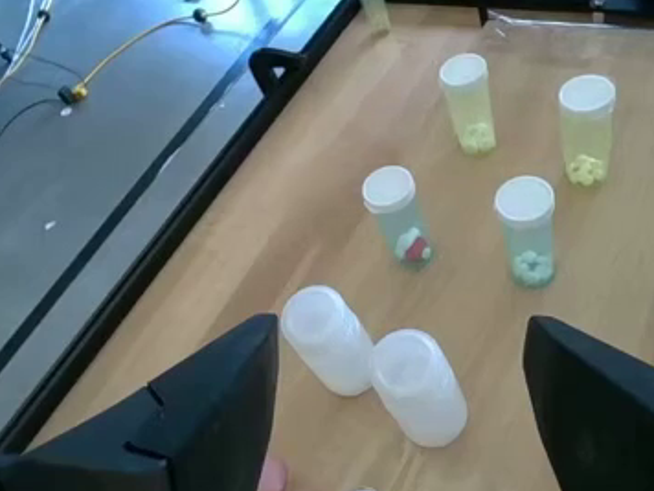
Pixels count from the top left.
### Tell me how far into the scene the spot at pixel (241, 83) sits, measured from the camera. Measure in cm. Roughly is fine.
Depth: 234 cm.

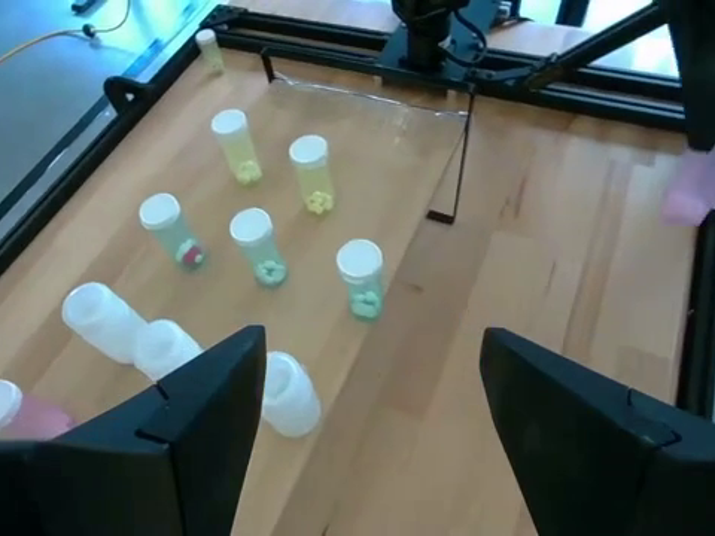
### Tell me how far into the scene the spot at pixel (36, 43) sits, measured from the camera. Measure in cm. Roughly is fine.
Depth: 243 cm.

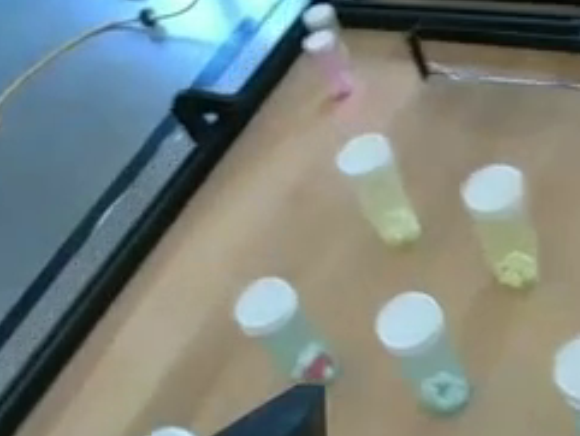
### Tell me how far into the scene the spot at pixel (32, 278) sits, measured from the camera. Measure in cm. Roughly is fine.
Depth: 223 cm.

